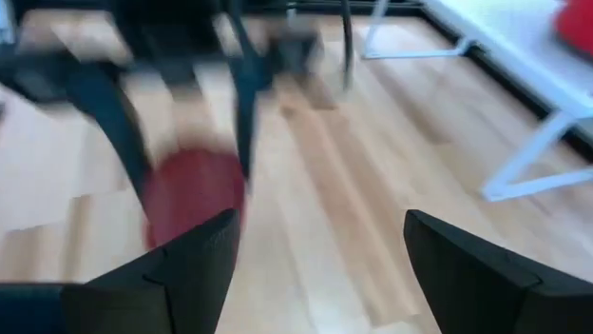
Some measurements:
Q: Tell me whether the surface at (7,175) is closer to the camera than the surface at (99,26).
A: yes
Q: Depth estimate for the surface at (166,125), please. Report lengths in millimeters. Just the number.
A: 348
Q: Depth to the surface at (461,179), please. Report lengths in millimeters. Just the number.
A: 364
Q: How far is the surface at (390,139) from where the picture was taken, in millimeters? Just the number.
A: 394
